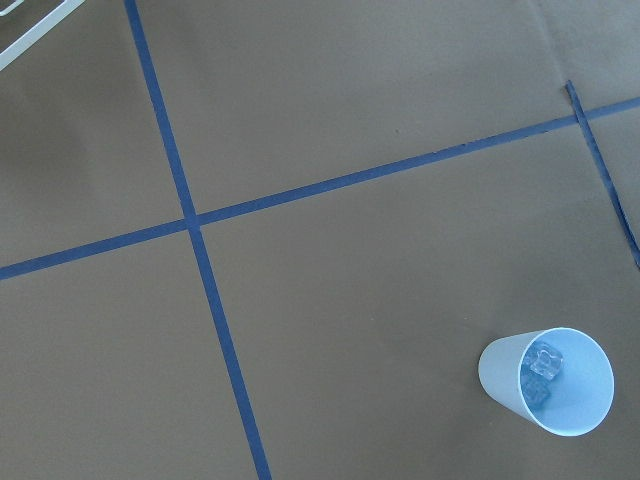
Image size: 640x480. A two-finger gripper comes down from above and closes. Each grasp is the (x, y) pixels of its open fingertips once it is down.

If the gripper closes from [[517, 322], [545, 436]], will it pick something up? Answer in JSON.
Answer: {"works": true}

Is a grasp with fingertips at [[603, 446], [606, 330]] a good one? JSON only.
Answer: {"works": false, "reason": "slips"}

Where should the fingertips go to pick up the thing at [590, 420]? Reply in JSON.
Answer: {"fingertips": [[506, 423], [517, 319]]}

